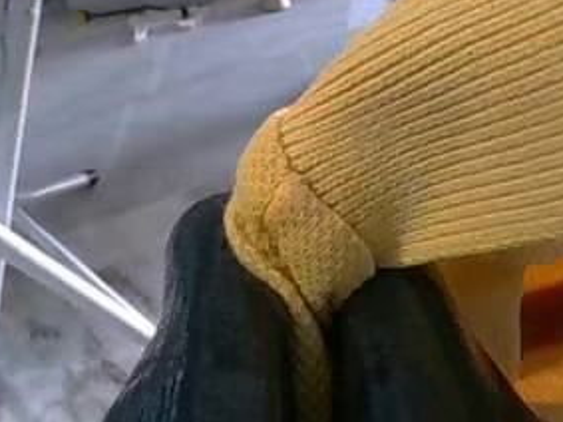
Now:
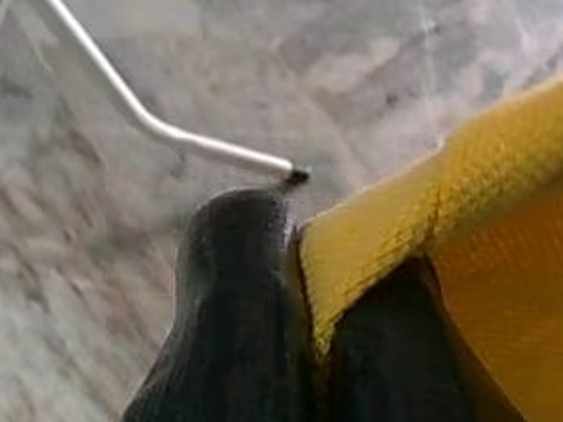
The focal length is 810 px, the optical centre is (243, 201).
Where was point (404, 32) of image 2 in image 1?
hidden
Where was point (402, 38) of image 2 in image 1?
hidden
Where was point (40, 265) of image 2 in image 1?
out of view
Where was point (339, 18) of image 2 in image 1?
hidden
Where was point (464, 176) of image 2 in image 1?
moved
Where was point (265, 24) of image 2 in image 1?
hidden
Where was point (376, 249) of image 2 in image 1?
moved
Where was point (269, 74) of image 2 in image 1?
hidden
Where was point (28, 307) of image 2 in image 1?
out of view
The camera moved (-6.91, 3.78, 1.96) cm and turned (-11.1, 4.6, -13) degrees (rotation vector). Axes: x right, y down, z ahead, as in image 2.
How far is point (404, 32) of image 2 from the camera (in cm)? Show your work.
Match in image 1: hidden, so can't triangulate
Estimated depth ≈ 125.5 cm
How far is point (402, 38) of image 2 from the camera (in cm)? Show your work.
Match in image 1: hidden, so can't triangulate
Estimated depth ≈ 124.4 cm
